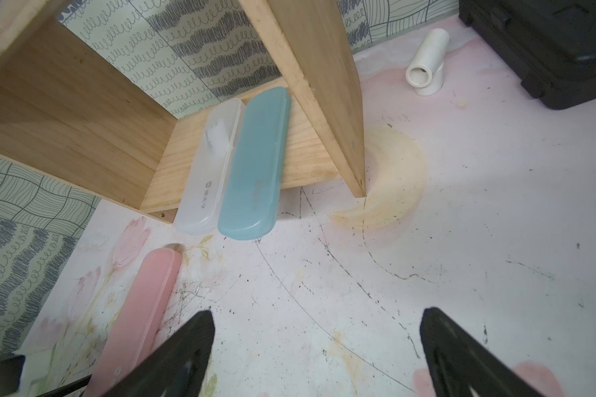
The z-distance from the camera to the white roll at column 427, row 61 is 275 millimeters.
The gap between the jaw tips and the pink case at column 131, row 338 is about 392 millimeters.
The sideways and vertical offset from the gripper's axis to the white roll at column 427, row 61 is 137 millimeters right and 102 millimeters up.
Ignoring sideways offset, the light blue case at column 252, row 192 is ahead of the fingertips along the gripper's axis by 175 millimeters.
